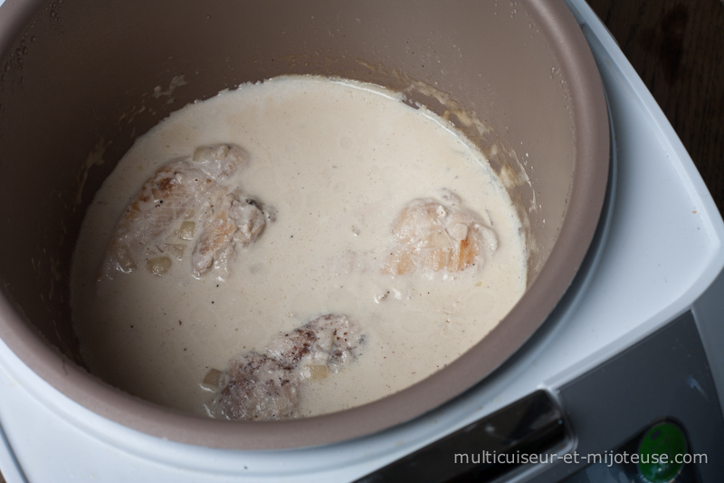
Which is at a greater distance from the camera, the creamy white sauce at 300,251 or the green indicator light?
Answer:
The creamy white sauce is the farther one.
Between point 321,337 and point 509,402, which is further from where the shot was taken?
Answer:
Point 321,337 is further away.
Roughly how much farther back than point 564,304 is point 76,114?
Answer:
It's 88 mm deeper.
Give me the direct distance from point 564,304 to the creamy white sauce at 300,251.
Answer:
Straight line: 141 mm.
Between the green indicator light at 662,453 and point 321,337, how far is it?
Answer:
approx 145 mm
